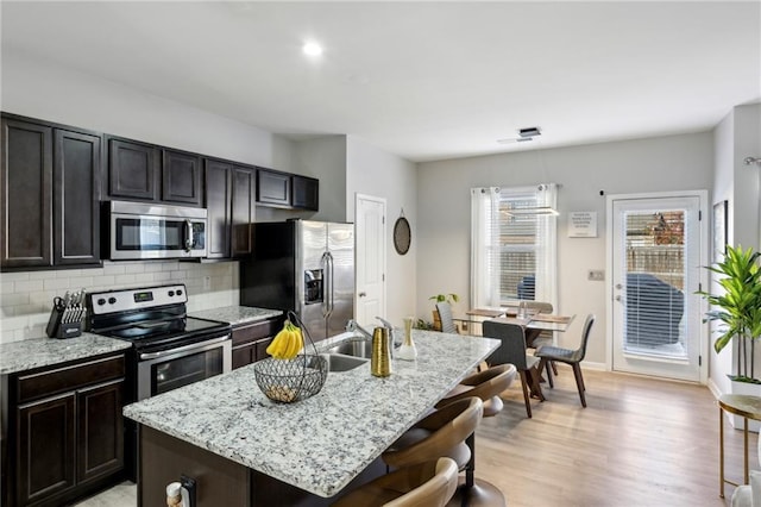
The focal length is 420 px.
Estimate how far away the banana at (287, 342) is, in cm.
163.7
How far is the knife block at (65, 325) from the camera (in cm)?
278.7
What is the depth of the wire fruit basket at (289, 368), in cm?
165.8
